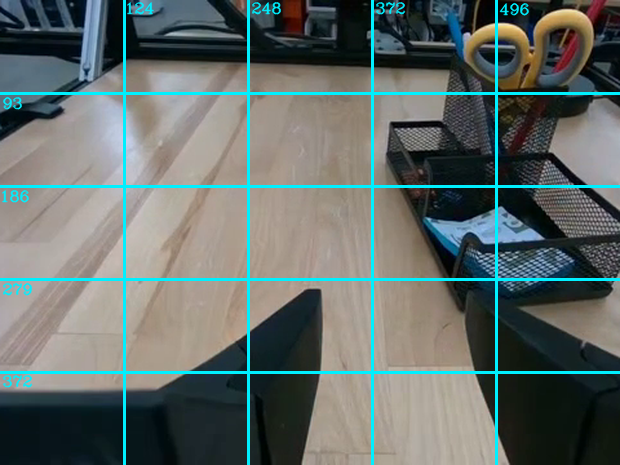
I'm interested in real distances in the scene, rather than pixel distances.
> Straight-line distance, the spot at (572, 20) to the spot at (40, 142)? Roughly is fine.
About 48 cm.
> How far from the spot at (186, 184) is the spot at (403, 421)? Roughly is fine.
About 27 cm.
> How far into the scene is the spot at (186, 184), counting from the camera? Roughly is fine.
About 38 cm.
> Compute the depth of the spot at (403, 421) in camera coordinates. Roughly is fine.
About 20 cm.
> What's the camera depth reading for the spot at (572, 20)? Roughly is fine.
About 23 cm.
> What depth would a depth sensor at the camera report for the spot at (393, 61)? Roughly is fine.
About 66 cm.
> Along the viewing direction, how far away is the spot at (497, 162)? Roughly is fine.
About 29 cm.
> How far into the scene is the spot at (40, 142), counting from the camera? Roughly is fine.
About 45 cm.
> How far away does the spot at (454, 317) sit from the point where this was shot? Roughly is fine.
About 25 cm.
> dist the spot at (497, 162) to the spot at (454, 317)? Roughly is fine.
About 12 cm.
